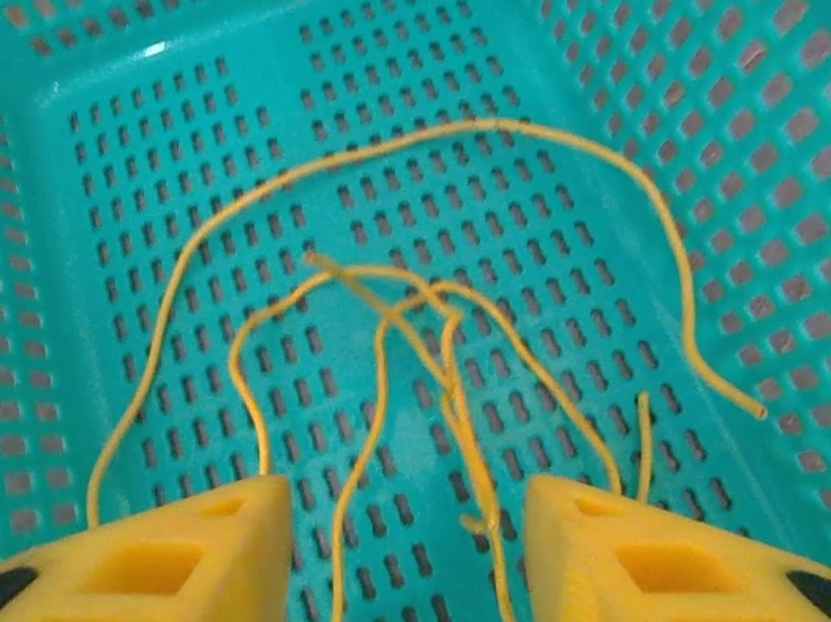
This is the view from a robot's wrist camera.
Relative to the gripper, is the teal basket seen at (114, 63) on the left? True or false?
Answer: True.
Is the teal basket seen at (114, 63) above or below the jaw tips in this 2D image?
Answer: Above.
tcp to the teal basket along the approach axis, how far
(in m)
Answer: ~0.190 metres.
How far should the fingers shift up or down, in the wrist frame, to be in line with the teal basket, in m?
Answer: Up 0.040 metres.
